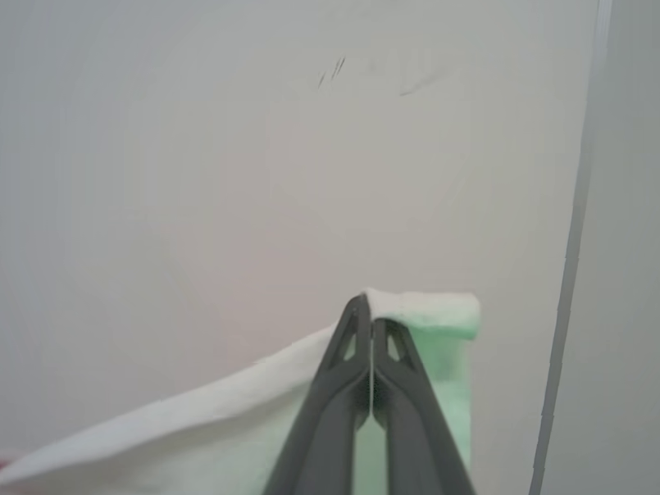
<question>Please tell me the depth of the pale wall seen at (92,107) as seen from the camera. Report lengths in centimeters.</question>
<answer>Approximately 42.1 centimeters.</answer>
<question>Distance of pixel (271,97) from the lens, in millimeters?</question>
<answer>That's 402 millimeters.</answer>
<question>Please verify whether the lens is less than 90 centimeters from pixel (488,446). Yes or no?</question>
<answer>Yes.</answer>
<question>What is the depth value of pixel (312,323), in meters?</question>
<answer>Roughly 0.424 meters.</answer>
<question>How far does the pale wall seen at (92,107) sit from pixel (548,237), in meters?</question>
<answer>0.488 meters or so.</answer>
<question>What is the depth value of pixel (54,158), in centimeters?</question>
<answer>Estimated at 43.3 centimeters.</answer>
